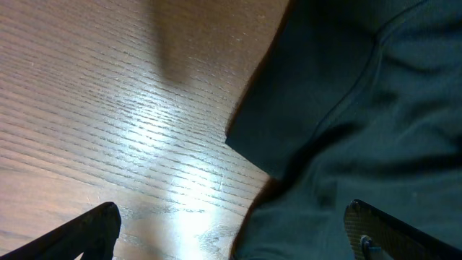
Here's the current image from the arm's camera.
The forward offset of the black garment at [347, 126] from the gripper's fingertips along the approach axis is 0.101 meters.
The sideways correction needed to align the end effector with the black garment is 0.094 meters to the right.
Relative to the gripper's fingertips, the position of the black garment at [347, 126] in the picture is higher.
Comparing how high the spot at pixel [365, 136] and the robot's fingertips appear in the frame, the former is higher.
